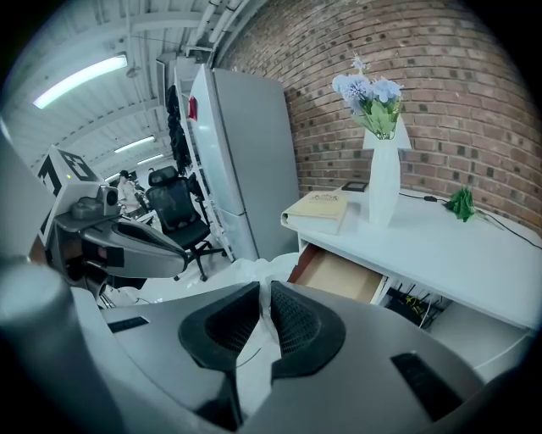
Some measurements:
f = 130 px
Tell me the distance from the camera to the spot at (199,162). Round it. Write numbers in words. Thirty-seven inches.
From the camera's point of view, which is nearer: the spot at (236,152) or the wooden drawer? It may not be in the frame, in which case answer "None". The wooden drawer.
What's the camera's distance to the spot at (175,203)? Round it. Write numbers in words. Fifty-one inches.
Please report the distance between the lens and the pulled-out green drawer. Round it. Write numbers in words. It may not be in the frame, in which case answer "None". None
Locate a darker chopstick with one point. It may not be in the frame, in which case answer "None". None
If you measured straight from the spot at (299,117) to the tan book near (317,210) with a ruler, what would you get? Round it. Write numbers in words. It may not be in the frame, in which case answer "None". Thirty-three inches.
